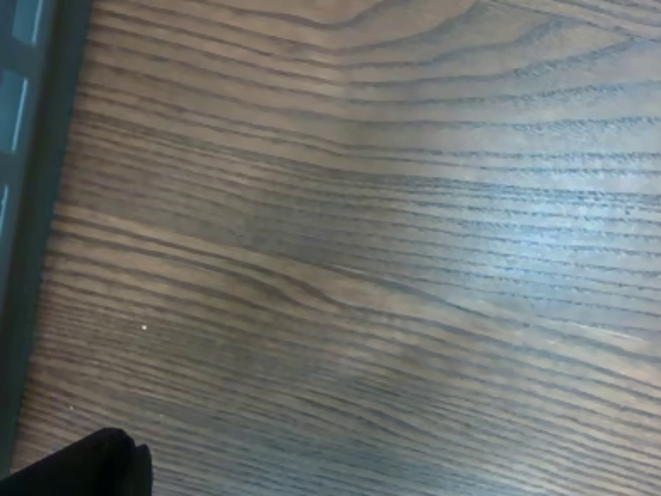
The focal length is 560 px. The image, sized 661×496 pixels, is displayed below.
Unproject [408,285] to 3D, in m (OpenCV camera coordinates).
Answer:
(0.033, 0.016, 0.229)

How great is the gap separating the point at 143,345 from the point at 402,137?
0.462 feet

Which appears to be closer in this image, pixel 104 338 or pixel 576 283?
pixel 576 283

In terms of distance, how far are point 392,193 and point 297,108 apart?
5.3 cm

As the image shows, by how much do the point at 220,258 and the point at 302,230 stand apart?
0.037 m

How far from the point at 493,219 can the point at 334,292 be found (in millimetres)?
73

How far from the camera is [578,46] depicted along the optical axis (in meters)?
0.218

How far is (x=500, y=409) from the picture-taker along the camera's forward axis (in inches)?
8.77

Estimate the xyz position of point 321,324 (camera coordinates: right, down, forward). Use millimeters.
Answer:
(-3, 32, 235)

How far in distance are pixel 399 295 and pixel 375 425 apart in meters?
0.056

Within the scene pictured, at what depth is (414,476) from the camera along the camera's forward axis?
9.00 inches

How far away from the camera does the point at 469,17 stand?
8.88 inches

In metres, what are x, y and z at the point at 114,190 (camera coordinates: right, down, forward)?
(-0.090, -0.024, 0.249)

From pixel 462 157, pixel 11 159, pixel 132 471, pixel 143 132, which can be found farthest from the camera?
pixel 143 132

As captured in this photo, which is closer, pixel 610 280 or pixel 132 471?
pixel 132 471

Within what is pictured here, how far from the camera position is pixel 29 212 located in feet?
0.734

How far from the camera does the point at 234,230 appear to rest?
241 mm

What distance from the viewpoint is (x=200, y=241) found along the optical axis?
243 mm

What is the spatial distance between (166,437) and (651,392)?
0.207m

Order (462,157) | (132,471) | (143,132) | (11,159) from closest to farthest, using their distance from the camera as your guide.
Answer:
(132,471) < (11,159) < (462,157) < (143,132)

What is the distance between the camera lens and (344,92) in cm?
23.4

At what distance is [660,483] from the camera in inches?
8.33

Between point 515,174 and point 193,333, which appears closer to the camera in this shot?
point 515,174
